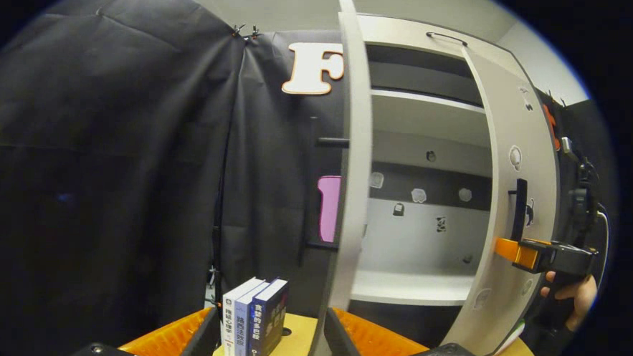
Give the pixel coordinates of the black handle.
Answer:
(520, 208)

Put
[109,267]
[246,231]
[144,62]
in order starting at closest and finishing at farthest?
[109,267] → [144,62] → [246,231]

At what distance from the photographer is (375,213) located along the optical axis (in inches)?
25.41

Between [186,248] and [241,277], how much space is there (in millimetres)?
223

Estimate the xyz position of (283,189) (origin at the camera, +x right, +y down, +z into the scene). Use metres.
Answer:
(-0.106, 0.042, 0.734)

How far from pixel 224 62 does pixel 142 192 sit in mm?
583

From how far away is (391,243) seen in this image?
625 millimetres

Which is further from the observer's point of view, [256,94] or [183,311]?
[256,94]

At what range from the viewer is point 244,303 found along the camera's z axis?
400 millimetres

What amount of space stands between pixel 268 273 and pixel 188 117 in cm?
63.5

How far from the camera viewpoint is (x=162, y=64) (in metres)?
0.450

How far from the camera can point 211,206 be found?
2.072 ft

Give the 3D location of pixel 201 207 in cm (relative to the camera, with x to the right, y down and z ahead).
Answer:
(-33.7, 9.2, 60.9)

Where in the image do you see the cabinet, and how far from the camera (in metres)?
(426, 164), 0.649 metres

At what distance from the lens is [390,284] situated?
442 millimetres

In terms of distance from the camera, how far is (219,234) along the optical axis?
0.663m

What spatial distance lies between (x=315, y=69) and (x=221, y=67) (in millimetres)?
334

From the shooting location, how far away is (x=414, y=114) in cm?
52.2

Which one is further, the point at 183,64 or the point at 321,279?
the point at 321,279
